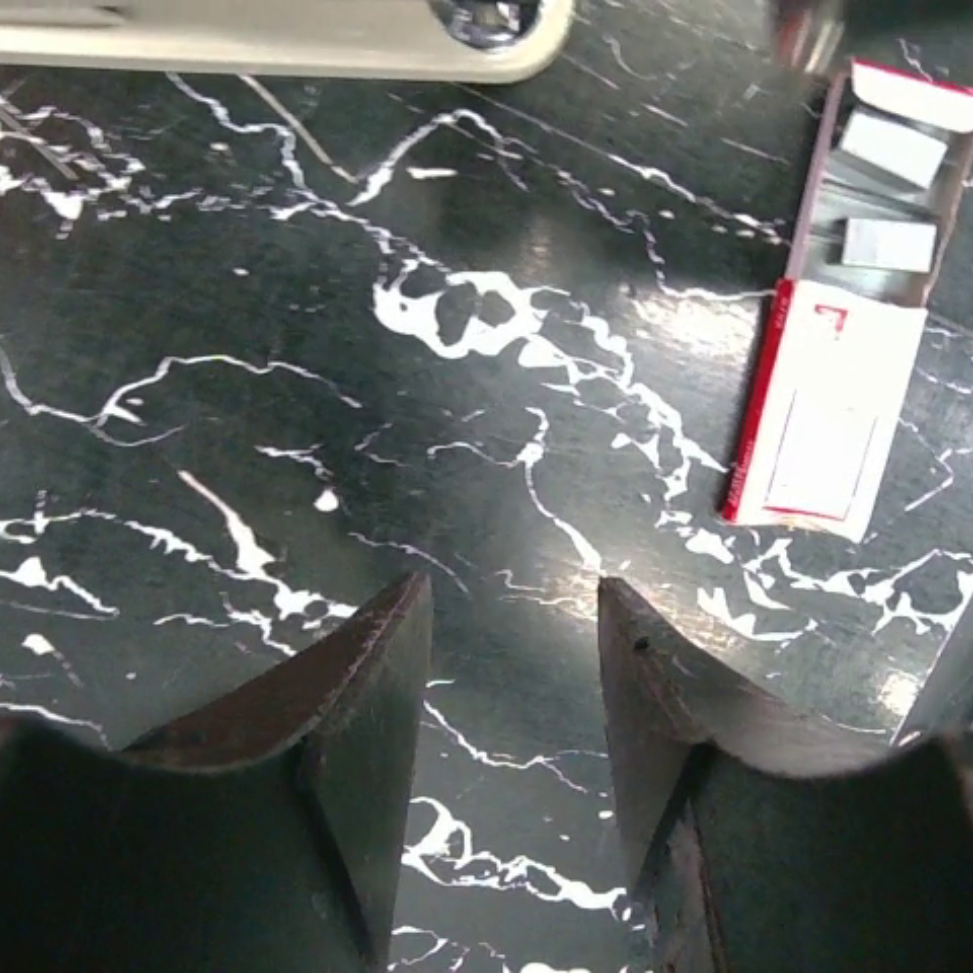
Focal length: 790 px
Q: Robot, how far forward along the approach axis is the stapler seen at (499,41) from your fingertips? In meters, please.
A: 0.124 m
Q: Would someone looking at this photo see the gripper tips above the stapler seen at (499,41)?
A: no
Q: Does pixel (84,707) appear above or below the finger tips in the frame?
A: below
